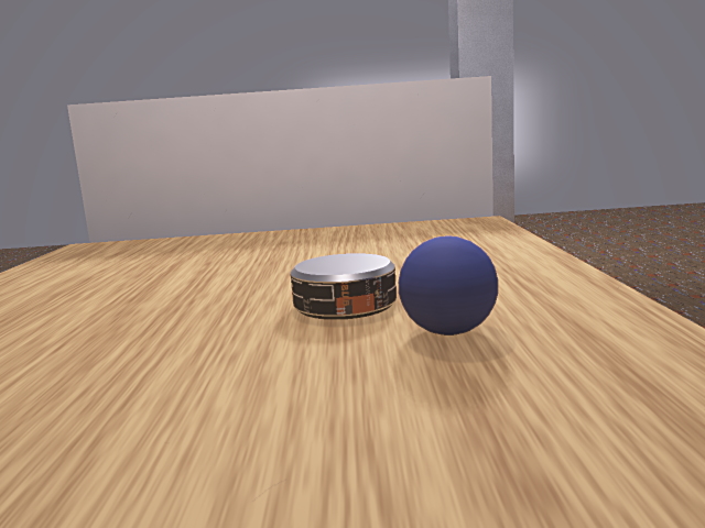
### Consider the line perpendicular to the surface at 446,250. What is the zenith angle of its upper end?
about 31 deg

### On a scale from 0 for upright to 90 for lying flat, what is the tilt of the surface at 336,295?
about 0 deg

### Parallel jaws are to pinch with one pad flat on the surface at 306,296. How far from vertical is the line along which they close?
about 90 deg

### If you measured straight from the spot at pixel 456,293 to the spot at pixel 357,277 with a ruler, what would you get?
about 97 millimeters

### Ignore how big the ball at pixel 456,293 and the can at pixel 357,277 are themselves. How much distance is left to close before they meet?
about 34 millimeters

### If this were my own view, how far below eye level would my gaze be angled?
about 13 deg

